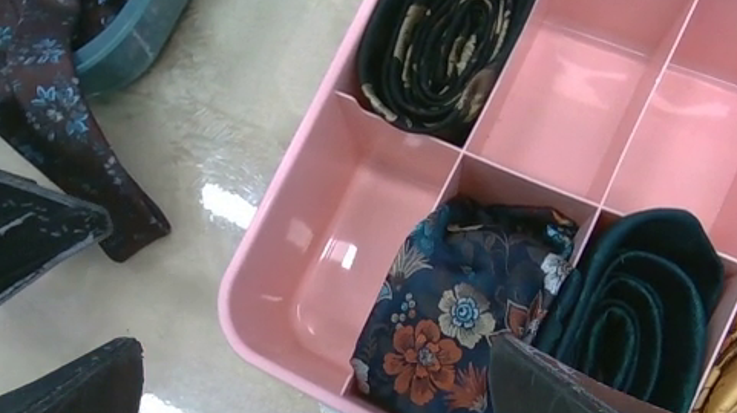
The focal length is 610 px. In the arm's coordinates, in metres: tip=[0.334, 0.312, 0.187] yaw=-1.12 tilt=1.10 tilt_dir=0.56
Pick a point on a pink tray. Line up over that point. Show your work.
Pink tray: pixel (645, 95)
Spot straight below the gripper: (361, 372)
Error right in the picture ≈ 0.120 m
Error up in the picture ≈ 0.115 m
Picture right, in the arm's axes = (cos(yaw), sin(yaw)) = (cos(-1.12), sin(-1.12)) = (0.436, -0.900)
Picture up, in the arm's axes = (-sin(yaw), cos(yaw)) = (0.900, 0.436)
Move = error right × picture right + error up × picture up = 0.120 × (0.436, -0.900) + 0.115 × (0.900, 0.436) = (0.156, -0.058) m
Target = tip + move = (0.334, 0.312) + (0.156, -0.058) = (0.490, 0.254) m
Distance to move = √(0.156² + (-0.058)²) = 0.166 m
Lined up before the move (within 0.02 m)? 0.166 ≥ 0.02, so no
